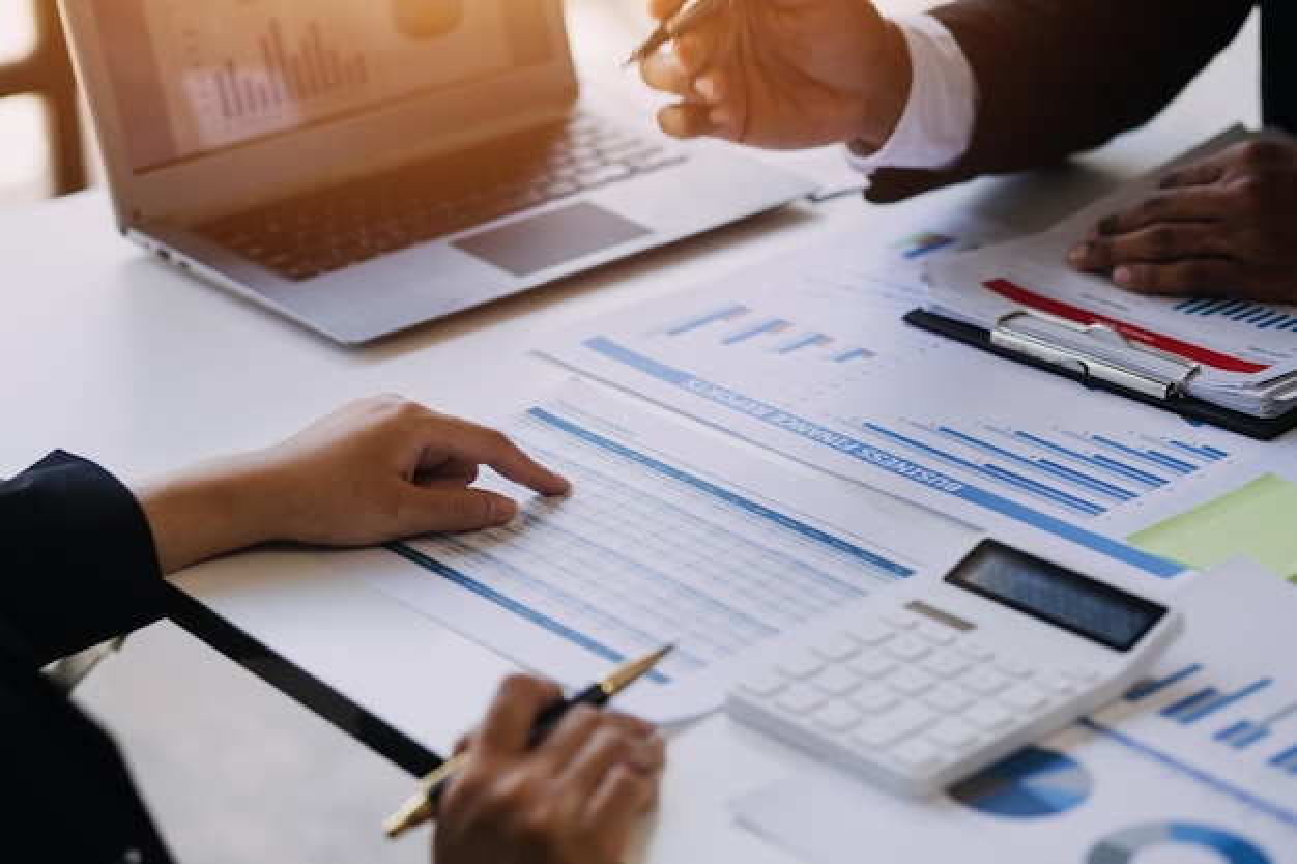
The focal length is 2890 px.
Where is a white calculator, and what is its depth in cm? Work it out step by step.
Position in the image: (956, 668)
Edge pixels: (736, 717), (1175, 614)
Apparent span = √((1175 - 736)² + (717 - 614)²) = 451 px
Actual span ≈ 14.9 cm
Depth = focal length · actual span / apparent span = 2890 · 14.9 / 451 = 95.5 cm
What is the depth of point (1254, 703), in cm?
95.6
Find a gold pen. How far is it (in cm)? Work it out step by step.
Position in the image: (537, 732)
Edge pixels: (384, 823), (668, 645)
Apparent span = √((668 - 384)² + (823 - 645)²) = 335 px
Actual span ≈ 10.7 cm
Depth = focal length · actual span / apparent span = 2890 · 10.7 / 335 = 92.3 cm
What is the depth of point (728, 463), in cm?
111.3
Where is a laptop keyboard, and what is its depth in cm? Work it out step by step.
Position in the image: (436, 197)
Edge pixels: (204, 235), (664, 144)
Apparent span = √((664 - 204)² + (235 - 144)²) = 469 px
Actual span ≈ 21.9 cm
Depth = focal length · actual span / apparent span = 2890 · 21.9 / 469 = 134.9 cm
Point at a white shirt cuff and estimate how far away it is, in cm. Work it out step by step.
Position in the image: (929, 102)
Edge pixels: (912, 166), (947, 30)
Apparent span = √((947 - 912)² + (166 - 30)²) = 140 px
Actual span ≈ 6.4 cm
Depth = focal length · actual span / apparent span = 2890 · 6.4 / 140 = 132.1 cm
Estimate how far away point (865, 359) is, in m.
1.193
